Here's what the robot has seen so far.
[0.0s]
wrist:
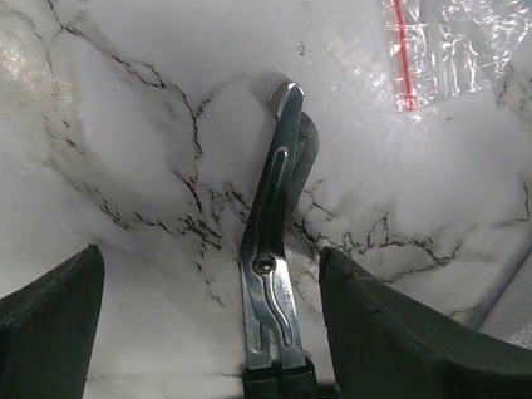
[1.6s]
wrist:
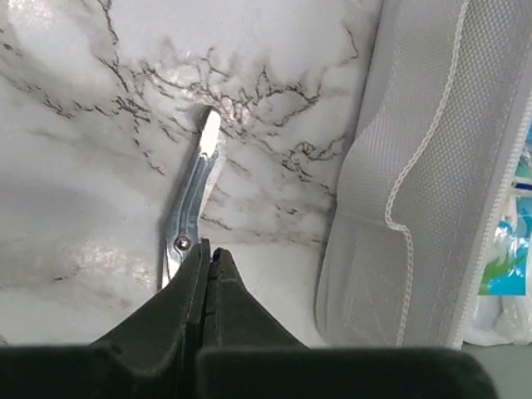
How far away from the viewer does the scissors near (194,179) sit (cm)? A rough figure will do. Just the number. 20
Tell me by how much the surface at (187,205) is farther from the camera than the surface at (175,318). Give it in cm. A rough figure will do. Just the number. 11
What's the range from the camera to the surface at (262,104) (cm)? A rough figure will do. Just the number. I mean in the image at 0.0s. 14
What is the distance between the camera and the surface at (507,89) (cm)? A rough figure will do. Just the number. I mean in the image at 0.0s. 14
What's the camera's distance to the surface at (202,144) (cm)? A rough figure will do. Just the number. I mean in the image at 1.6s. 19
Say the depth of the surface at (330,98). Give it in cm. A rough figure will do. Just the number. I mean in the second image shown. 22
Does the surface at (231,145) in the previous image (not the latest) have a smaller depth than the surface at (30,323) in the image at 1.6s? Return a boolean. true
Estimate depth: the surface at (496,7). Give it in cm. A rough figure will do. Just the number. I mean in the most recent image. 17
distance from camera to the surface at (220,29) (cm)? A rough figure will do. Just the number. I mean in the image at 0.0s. 13
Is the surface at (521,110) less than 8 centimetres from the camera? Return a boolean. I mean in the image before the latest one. false
